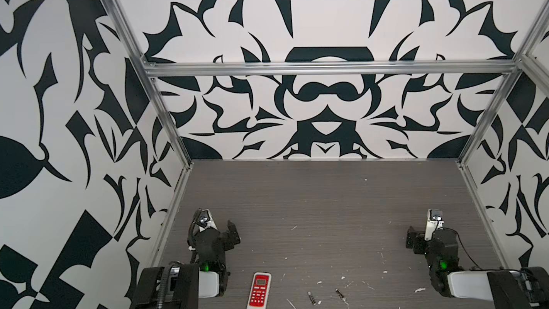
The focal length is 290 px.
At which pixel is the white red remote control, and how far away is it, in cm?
(259, 292), 86.5 cm
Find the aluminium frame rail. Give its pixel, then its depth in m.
(261, 65), 0.953 m
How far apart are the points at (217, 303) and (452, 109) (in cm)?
104.9
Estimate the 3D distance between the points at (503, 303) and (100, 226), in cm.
93.9
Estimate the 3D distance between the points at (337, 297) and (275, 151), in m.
0.66
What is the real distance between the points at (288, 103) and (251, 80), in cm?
15.0
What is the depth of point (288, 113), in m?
1.10
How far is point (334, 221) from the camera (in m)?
1.05
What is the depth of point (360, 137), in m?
1.19
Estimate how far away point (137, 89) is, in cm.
95.3
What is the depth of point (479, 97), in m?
1.06
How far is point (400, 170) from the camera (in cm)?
123.2
